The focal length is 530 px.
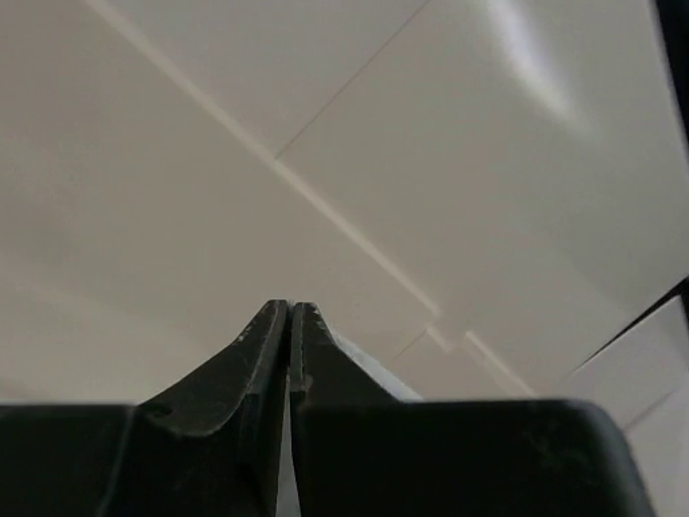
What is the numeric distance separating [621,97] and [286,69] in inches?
25.30

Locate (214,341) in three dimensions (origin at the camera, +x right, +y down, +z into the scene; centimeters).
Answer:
(-22.0, 14.1, 87.2)

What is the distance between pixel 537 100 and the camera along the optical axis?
2.889 feet

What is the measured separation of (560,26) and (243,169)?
0.53m

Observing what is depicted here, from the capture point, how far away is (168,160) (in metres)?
0.66

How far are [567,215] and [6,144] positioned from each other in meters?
0.97

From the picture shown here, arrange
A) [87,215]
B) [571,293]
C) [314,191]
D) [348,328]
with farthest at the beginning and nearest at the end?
[571,293]
[348,328]
[314,191]
[87,215]

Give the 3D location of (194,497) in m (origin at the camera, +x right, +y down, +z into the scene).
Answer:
(-0.014, 0.022, 0.047)

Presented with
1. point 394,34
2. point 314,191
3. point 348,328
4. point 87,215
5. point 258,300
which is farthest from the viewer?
point 348,328

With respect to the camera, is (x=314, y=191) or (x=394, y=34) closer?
(x=394, y=34)

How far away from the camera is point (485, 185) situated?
93.3cm

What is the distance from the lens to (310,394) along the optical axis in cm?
8.0

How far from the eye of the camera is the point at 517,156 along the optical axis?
92.8 cm

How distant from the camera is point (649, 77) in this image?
0.97m

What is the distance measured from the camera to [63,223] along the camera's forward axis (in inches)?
25.38

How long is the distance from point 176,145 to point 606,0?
69.2cm

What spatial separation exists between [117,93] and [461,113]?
0.51m

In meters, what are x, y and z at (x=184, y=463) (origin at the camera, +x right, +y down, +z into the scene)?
(-0.013, 0.017, 0.043)

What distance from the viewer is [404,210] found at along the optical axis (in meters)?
0.89

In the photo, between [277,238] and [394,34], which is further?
[277,238]

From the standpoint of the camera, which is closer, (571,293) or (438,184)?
(438,184)

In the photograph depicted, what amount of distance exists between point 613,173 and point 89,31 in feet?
3.16

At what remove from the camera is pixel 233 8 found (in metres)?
0.60
